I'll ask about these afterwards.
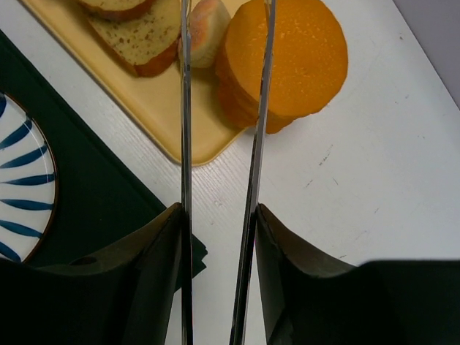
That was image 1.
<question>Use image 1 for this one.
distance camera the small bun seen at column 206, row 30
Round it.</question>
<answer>26 cm</answer>
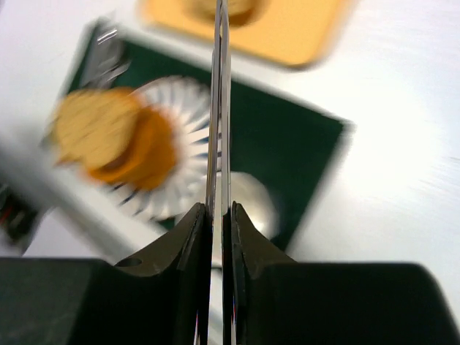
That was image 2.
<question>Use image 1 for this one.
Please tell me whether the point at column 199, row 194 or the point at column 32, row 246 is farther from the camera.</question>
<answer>the point at column 199, row 194</answer>
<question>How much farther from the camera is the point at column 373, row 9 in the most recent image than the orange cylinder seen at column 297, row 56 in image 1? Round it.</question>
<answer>8 cm</answer>
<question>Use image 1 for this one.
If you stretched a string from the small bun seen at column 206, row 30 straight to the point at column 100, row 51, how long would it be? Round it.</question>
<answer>11 cm</answer>
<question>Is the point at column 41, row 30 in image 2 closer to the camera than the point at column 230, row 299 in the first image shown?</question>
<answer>no</answer>
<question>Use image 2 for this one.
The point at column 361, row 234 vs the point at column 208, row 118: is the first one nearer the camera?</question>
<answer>yes</answer>
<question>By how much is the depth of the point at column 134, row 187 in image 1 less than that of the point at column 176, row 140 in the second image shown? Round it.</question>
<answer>13 cm</answer>
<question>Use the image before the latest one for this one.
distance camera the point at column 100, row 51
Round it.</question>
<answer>29 cm</answer>
